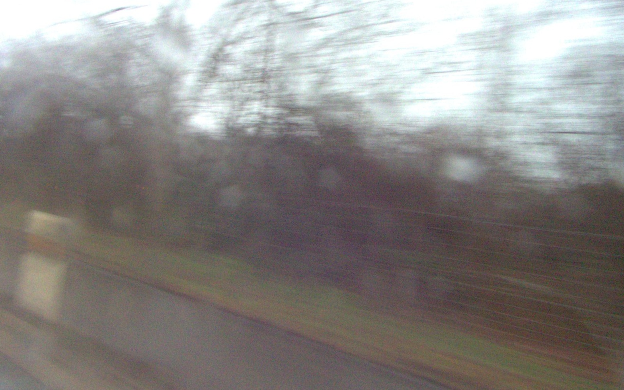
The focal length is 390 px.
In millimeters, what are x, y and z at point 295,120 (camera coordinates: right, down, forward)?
(-410, -1708, 9439)

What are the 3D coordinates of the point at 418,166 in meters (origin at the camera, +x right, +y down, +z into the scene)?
(2.24, -0.56, 8.30)

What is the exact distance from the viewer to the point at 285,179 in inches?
361

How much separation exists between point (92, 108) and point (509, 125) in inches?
437

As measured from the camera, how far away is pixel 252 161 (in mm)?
9988

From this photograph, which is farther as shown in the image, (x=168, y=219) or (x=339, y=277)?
(x=168, y=219)

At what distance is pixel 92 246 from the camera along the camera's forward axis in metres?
9.16

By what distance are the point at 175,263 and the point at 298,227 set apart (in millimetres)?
3182

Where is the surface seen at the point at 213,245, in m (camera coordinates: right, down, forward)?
(-2.75, 1.37, 10.88)

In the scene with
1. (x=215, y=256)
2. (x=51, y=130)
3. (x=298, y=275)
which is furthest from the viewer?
(x=51, y=130)

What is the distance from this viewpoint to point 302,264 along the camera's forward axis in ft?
27.4

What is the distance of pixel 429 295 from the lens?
7.73m

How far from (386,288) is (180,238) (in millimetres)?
5607

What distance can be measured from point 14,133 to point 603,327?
62.9ft

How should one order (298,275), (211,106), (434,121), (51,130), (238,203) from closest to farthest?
(434,121) < (298,275) < (238,203) < (51,130) < (211,106)

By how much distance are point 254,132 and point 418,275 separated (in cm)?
461

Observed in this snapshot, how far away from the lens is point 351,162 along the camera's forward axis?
9.11 metres

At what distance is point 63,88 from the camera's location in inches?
455

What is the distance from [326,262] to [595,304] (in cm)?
489

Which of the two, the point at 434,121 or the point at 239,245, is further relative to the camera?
the point at 239,245

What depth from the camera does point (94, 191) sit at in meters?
14.0

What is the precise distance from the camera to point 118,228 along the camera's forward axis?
38.8 ft
